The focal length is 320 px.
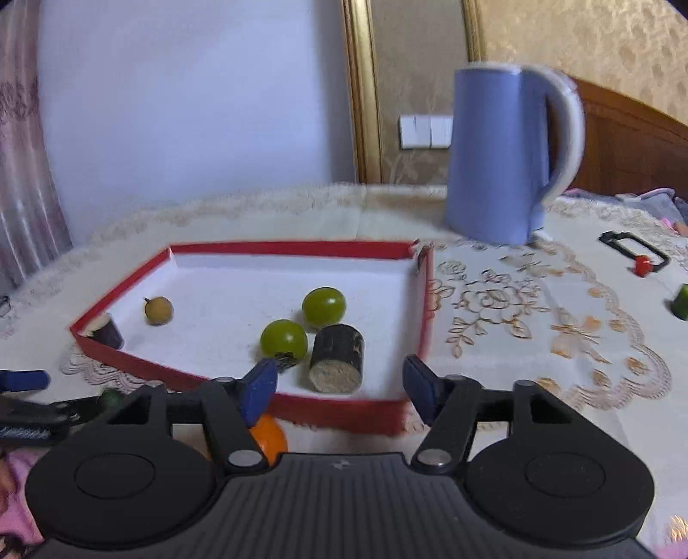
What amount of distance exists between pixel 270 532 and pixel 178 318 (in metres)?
0.287

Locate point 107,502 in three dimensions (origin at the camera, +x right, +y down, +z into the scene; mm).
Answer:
(-41, 37, 35)

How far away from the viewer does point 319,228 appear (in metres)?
0.449

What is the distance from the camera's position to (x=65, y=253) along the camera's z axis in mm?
530

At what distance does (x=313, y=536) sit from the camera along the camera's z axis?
0.038 meters

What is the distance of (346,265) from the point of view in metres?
0.322

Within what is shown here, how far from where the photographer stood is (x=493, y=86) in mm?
286

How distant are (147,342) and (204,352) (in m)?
0.068

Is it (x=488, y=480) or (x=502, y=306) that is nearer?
(x=488, y=480)

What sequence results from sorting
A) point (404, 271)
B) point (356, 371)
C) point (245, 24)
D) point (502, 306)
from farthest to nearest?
point (245, 24), point (404, 271), point (502, 306), point (356, 371)

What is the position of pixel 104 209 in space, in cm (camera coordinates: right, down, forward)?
(-90.2, -30.0, 95.6)

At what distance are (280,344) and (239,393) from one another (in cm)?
11.3

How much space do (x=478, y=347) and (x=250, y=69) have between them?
0.967 meters

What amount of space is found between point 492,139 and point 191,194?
939mm

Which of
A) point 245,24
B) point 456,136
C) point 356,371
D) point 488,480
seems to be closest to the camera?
point 488,480

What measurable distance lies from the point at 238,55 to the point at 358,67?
0.379m

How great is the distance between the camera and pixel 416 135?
2.630 ft

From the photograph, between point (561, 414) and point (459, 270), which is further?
point (459, 270)

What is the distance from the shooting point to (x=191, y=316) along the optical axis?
0.934ft

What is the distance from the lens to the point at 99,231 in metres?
0.623

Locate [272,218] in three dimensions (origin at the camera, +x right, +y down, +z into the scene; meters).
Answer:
(-0.112, -0.114, 0.509)

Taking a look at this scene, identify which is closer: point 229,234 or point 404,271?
point 404,271

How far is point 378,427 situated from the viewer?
0.542ft
